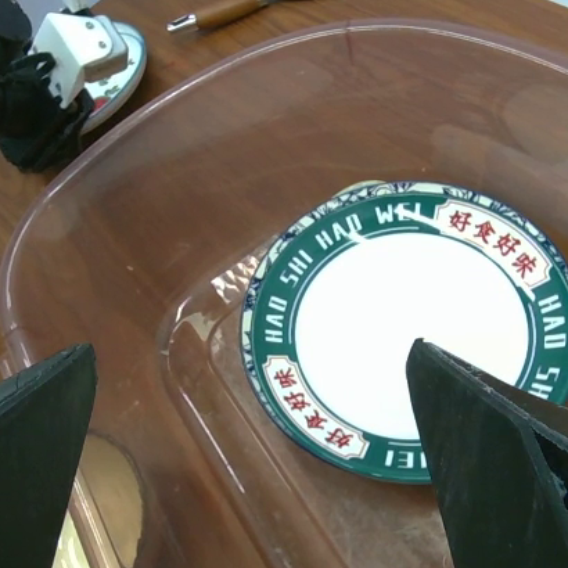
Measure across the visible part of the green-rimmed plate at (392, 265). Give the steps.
Physical size ≈ 20.8 cm
Edges: (265, 407), (548, 240)
Size in the image = √((548 − 265)² + (407 − 240)²) = 329 px
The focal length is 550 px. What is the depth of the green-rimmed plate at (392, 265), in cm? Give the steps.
Distance = focal length × physical size / size in the image = 550 × 20.8 / 329 = 34.8 cm
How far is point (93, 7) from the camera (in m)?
0.785
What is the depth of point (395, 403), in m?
0.337
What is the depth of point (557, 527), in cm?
7.6
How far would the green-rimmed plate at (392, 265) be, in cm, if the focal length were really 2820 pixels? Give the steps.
Distance = focal length × physical size / size in the image = 2820 × 20.8 / 329 = 178.3 cm
